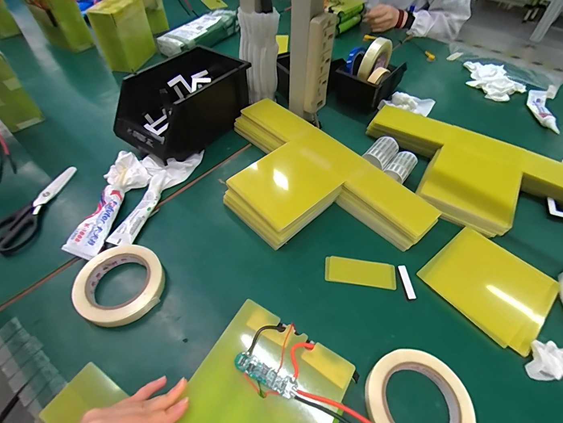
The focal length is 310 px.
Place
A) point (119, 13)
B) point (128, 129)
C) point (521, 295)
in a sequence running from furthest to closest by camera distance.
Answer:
point (119, 13)
point (128, 129)
point (521, 295)

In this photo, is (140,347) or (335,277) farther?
(335,277)

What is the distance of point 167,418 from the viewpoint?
273 millimetres

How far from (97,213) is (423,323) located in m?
0.501

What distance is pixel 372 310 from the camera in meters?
0.429

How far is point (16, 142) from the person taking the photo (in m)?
0.623

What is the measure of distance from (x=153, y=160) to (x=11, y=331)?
0.322 meters

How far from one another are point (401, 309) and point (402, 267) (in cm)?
6.4

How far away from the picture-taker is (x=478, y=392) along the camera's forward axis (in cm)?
36.2

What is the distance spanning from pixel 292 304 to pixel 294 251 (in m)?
0.086

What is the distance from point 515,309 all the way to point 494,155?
0.266m

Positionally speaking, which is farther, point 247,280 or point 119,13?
point 119,13

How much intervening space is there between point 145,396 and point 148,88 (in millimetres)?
523

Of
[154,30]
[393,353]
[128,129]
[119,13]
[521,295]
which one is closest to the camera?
[393,353]

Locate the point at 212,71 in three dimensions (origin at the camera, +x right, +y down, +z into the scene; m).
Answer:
(-0.156, -0.318, 0.698)

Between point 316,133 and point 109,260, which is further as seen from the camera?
point 316,133

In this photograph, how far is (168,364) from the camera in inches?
14.91

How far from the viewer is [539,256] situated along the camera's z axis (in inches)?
18.71

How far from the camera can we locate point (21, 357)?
374mm

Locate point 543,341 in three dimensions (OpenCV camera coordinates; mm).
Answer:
(339, 168, 398)

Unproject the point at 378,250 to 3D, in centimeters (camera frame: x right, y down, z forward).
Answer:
(15.3, 6.1, 48.7)

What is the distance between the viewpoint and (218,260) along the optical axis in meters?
0.477

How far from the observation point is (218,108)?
604 mm
